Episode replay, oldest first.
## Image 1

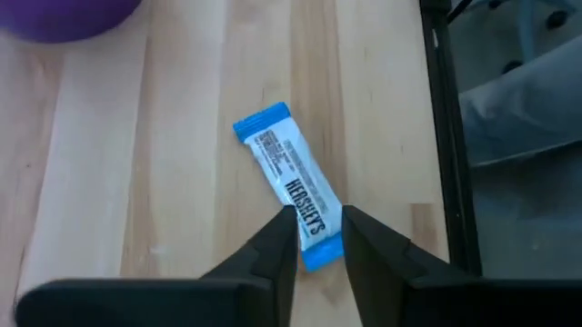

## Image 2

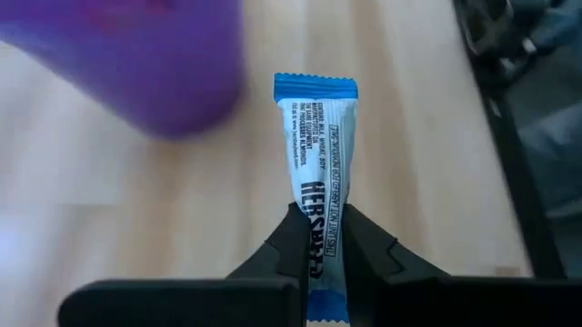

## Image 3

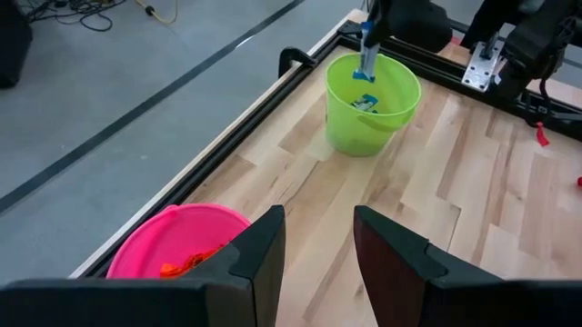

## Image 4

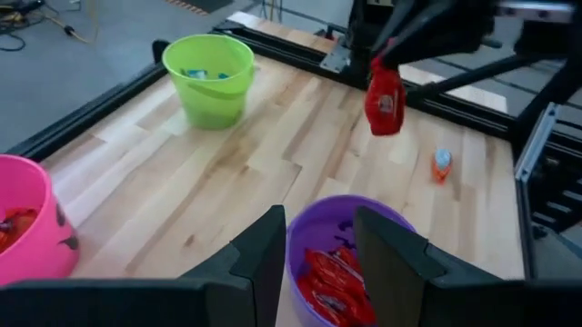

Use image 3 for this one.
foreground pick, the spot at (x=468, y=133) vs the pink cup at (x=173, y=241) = the pink cup at (x=173, y=241)
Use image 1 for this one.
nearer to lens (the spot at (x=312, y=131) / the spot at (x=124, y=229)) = the spot at (x=124, y=229)
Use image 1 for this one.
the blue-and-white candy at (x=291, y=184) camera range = 0.157 m
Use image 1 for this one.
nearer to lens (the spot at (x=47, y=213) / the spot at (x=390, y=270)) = the spot at (x=390, y=270)
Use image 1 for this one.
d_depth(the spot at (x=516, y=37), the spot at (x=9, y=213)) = 1.080 m
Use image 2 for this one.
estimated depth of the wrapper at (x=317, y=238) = 0.091 m
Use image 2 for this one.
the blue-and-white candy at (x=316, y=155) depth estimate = 0.098 m
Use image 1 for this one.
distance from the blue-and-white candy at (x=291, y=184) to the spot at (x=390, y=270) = 0.096 m
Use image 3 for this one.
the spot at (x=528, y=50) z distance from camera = 0.501 m
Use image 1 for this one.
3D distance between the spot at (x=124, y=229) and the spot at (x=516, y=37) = 1.595 m
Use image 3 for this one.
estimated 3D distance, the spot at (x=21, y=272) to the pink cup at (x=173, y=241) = 1.289 m
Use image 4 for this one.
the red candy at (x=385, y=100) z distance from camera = 0.222 m
